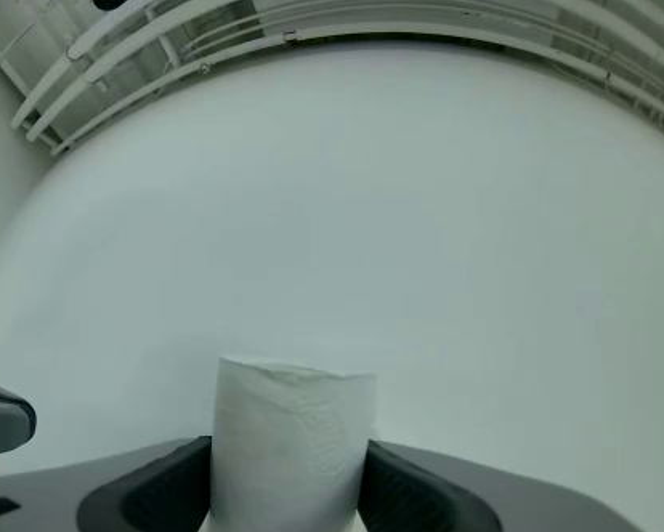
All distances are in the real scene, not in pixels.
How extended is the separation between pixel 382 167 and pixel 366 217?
92mm

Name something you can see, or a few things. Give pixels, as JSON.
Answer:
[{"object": "toilet paper roll", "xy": [291, 462]}]

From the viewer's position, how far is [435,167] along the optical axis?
0.988ft

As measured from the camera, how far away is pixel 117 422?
0.448 feet

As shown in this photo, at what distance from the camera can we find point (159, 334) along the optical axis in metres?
0.188

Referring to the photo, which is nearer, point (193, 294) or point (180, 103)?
point (193, 294)

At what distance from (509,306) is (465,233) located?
0.083 m

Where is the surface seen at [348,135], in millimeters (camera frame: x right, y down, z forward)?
(28, -195, 357)

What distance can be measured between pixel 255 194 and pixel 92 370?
0.279 meters

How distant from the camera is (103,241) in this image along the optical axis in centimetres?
28.0

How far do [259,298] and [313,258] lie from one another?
2.48 inches

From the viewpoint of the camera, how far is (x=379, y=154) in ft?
1.054

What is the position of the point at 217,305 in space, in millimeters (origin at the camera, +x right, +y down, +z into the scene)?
(-105, 34, 205)

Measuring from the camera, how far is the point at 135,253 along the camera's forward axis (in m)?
0.252

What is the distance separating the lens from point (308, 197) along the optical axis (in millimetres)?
278

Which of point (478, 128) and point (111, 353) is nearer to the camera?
point (111, 353)

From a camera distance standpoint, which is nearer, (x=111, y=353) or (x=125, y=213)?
(x=111, y=353)

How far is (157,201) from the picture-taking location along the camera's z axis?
311 mm
